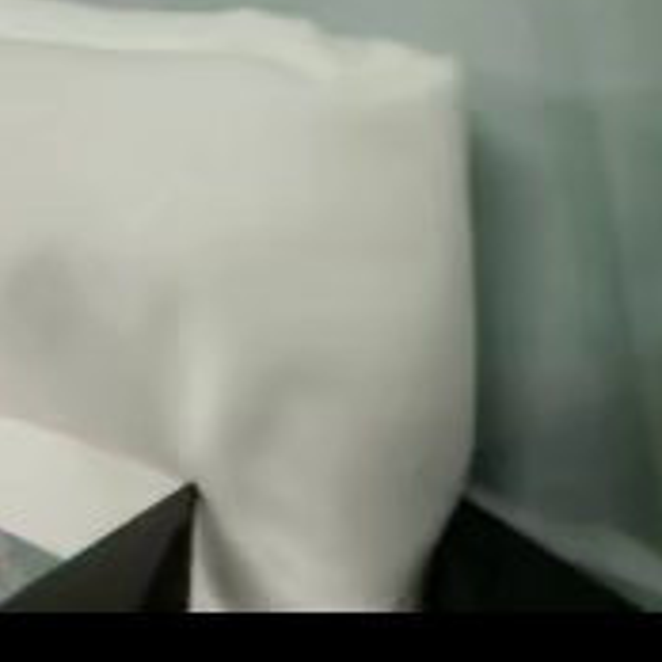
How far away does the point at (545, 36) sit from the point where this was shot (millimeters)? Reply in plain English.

Around 113 millimeters.

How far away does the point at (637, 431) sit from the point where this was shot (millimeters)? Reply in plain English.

Around 132 millimeters.

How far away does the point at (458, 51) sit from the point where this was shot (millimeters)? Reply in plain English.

Around 124 millimeters.

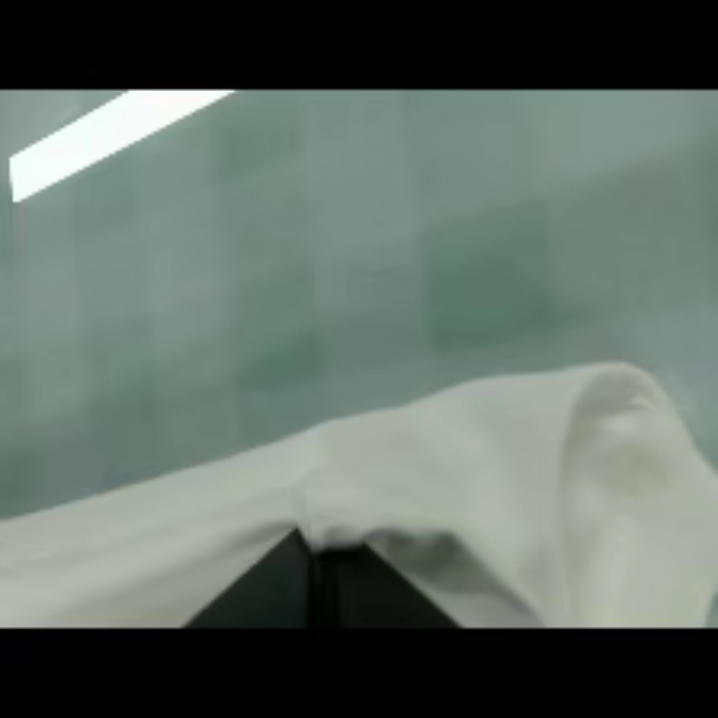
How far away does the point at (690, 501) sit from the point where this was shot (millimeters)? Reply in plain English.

Around 197 millimeters.

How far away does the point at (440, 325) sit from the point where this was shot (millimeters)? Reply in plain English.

Around 233 millimeters.

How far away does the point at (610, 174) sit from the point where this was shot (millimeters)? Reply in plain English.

Around 209 millimeters.

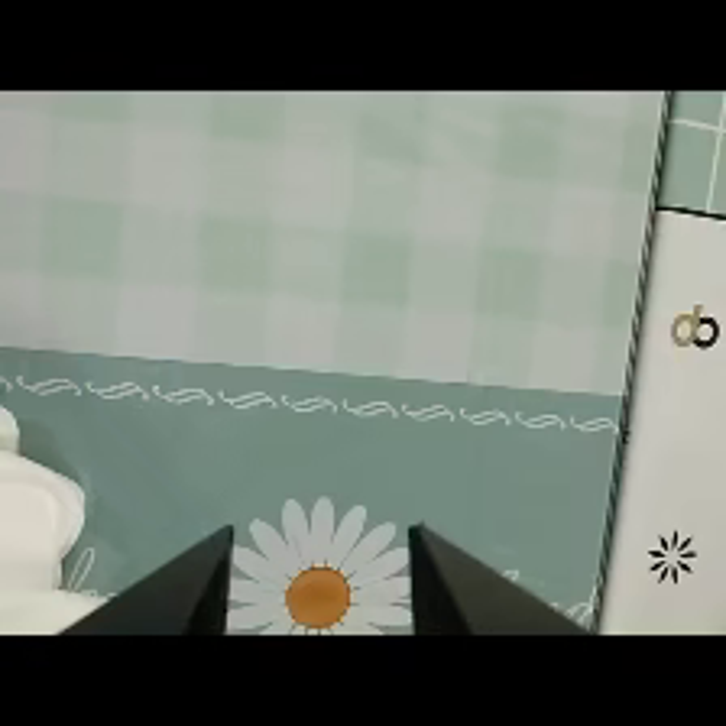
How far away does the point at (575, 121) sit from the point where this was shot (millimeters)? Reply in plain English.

Around 442 millimeters.

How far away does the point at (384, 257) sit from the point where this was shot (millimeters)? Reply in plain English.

Around 431 millimeters.

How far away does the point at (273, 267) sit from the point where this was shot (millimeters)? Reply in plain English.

Around 421 millimeters.

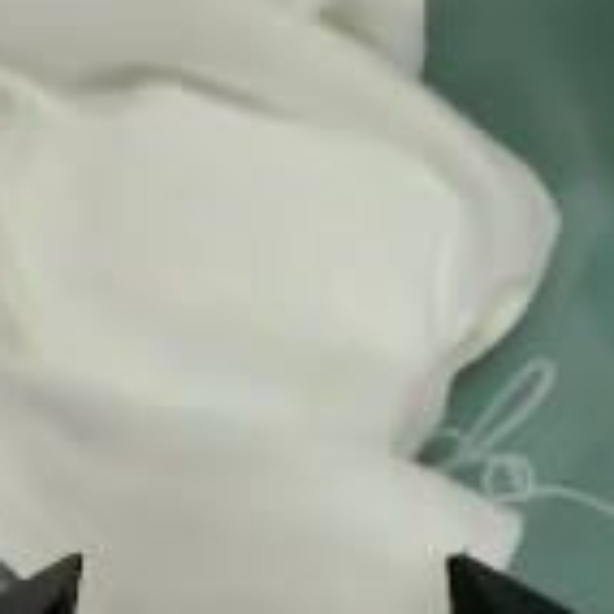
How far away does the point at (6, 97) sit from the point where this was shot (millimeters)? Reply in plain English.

Around 286 millimeters.

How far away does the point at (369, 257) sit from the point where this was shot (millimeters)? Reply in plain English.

Around 236 millimeters.

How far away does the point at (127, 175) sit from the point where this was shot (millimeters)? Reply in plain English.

Around 268 millimeters.

